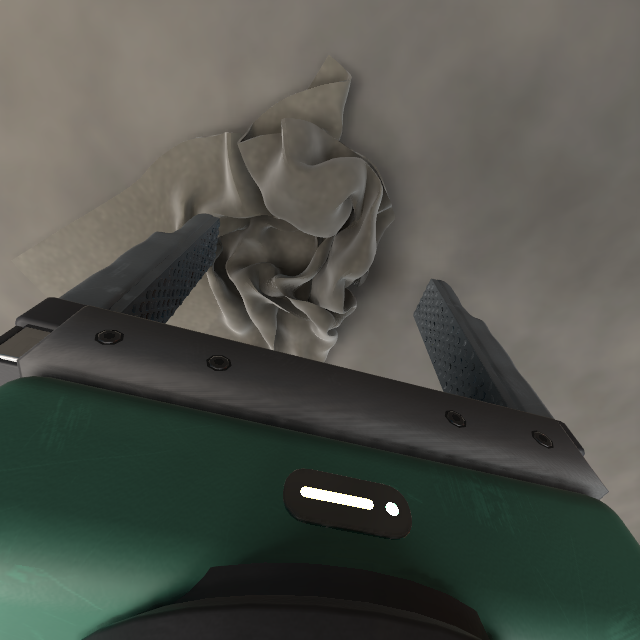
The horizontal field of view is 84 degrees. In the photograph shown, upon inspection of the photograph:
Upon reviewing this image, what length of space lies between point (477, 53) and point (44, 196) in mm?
231

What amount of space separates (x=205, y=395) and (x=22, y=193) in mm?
211

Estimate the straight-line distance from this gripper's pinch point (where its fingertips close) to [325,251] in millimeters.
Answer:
12

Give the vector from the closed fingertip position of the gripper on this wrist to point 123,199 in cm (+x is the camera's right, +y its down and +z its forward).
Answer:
(-10.9, -3.9, 0.7)

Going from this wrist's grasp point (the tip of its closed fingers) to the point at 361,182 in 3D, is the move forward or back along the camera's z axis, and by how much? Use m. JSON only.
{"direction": "back", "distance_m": 0.020}

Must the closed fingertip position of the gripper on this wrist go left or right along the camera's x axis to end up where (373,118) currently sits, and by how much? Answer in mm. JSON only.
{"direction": "right", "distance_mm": 25}

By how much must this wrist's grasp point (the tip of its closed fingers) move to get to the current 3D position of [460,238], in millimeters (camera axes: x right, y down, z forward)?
(79, -20, 16)

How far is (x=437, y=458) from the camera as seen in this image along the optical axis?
6.5 centimetres

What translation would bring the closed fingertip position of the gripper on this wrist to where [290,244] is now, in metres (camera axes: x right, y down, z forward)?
(-0.019, -0.017, 0.018)

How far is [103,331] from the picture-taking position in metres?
0.067

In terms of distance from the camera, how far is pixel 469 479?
6.1 centimetres

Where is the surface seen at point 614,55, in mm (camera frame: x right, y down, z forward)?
(132, -118, 157)

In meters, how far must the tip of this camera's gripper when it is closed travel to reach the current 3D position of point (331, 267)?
0.006

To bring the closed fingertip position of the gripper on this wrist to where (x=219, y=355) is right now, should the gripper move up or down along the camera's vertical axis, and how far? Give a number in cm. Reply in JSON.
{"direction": "down", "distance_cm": 3.4}

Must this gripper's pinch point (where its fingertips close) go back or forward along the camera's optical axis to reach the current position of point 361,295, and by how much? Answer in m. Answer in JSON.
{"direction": "forward", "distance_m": 0.035}

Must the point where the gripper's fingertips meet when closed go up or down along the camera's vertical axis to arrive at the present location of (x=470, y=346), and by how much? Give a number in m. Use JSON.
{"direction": "down", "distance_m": 0.036}

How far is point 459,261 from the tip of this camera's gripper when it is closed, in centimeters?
8.4

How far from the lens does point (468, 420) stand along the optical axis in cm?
7.5

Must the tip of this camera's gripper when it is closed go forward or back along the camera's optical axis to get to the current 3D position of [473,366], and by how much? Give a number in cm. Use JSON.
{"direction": "back", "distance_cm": 5.9}

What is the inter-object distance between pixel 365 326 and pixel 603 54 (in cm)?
17.3
